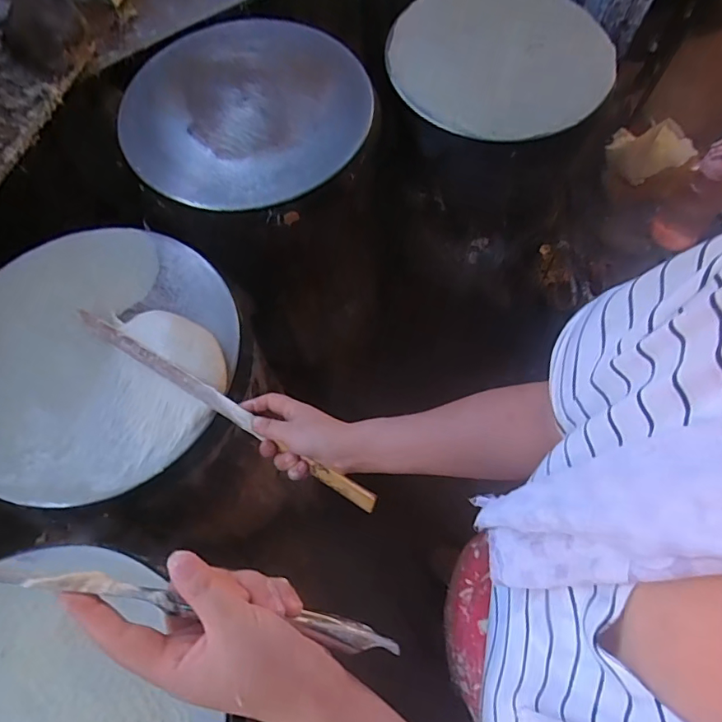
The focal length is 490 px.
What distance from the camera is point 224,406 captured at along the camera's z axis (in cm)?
54.4

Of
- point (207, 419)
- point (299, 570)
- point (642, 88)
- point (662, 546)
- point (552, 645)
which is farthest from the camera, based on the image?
point (642, 88)

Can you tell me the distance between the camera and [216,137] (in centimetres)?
73.6

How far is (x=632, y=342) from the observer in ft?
0.877

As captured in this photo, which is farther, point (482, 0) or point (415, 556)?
point (415, 556)

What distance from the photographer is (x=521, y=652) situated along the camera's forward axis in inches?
11.11

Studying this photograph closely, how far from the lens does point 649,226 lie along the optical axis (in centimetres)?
120.0

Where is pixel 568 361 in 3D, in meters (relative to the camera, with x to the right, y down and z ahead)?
(0.148, 0.003, 0.343)

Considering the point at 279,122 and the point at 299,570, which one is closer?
the point at 279,122

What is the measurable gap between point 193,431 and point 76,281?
252 mm

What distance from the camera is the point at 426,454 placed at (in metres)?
0.445

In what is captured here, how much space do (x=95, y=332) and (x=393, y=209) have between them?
1.892ft

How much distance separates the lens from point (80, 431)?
22.23 inches

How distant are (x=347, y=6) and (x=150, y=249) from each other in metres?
0.699

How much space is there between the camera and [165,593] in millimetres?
259

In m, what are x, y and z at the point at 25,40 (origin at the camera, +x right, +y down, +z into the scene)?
(-0.508, -0.477, 0.812)

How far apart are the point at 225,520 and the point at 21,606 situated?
14.37 inches

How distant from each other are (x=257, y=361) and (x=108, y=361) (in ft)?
0.653

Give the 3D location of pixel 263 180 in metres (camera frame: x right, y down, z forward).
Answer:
(-0.132, -0.242, 0.705)

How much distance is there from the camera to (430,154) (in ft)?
2.806

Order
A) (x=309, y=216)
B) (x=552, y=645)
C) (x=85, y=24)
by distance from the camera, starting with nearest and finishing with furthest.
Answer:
(x=552, y=645), (x=309, y=216), (x=85, y=24)

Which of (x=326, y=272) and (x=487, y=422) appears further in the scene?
(x=326, y=272)
